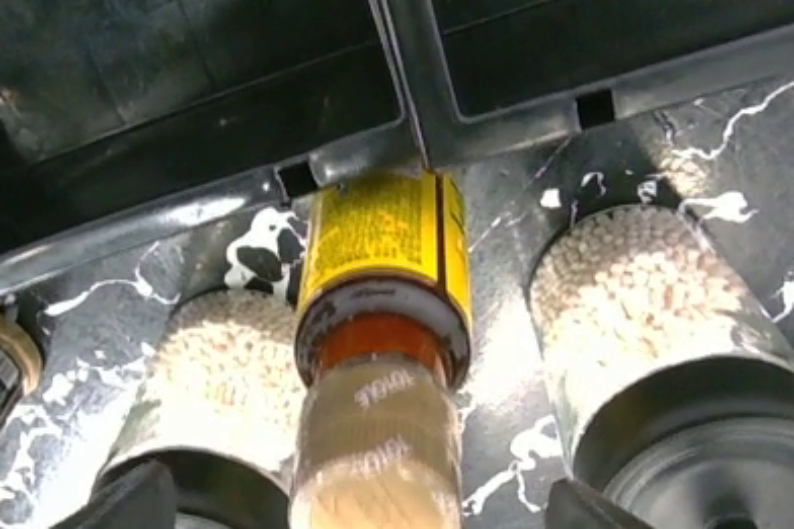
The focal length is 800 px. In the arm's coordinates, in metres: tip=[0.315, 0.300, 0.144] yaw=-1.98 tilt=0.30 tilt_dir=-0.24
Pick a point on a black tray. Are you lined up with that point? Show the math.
Black tray: pixel (33, 84)
Spot straight below the gripper: (353, 489)
Gap right in the image ≈ -0.103 m
Gap up in the image ≈ 0.046 m
Image right, in the arm's axes = (cos(yaw), sin(yaw)) = (cos(-1.98), sin(-1.98)) = (-0.398, -0.917)
Image up, in the arm's axes = (-sin(yaw), cos(yaw)) = (0.917, -0.398)
Move = gap right * image right + gap up * image up = -0.103 * (-0.398, -0.917) + 0.046 * (0.917, -0.398) = (0.083, 0.076) m
New position = tip + move = (0.315, 0.300) + (0.083, 0.076) = (0.398, 0.376) m
Length of the move = sqrt(0.083^2 + 0.076^2) = 0.113 m
Lined up (within 0.02 m)? 0.113 >= 0.02, so no
